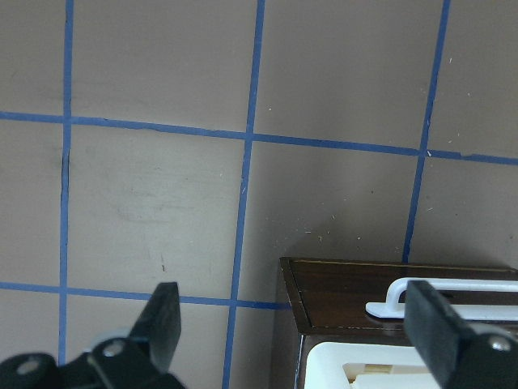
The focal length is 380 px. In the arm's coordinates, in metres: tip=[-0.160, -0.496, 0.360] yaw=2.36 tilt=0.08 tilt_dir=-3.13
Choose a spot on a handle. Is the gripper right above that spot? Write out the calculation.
Handle: at (389, 309)
Going straight down, the gripper lands at: (264, 182)
Error right in the picture ≈ 0.116 m
Error up in the picture ≈ -0.109 m
Picture right, in the arm's axes = (cos(yaw), sin(yaw)) = (cos(2.36), sin(2.36)) = (-0.710, 0.704)
Picture up, in the arm's axes = (-sin(yaw), cos(yaw)) = (-0.704, -0.710)
Move = error right × picture right + error up × picture up = 0.116 × (-0.710, 0.704) + (-0.109) × (-0.704, -0.710) = (-0.006, 0.159) m
Target = tip + move = (-0.160, -0.496) + (-0.006, 0.159) = (-0.166, -0.337) m
Distance to move = √((-0.006)² + 0.159²) = 0.159 m
Lined up (within 0.02 m)? 0.159 ≥ 0.02, so no
